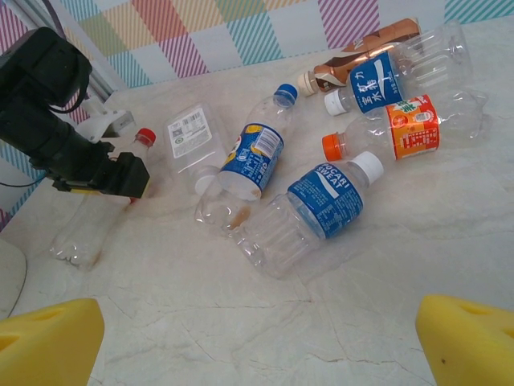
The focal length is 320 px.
Suppose the camera were aimed squarely at the blue-labelled bottle @ column 430, row 62. Which way, right or left, should it pan to center the brown bottle @ column 329, row 75?
=> left
If you had to point to where the blue-labelled bottle @ column 430, row 62 isn't, would you point left or right of centre?
=> left
If this image were spun half a turn, would the gripper appear right of the orange cap @ column 332, row 149?
=> yes
